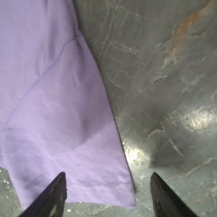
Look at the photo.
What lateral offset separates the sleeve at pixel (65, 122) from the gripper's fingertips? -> Left by 4.0 cm
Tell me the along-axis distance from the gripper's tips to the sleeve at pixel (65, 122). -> About 3.7 cm
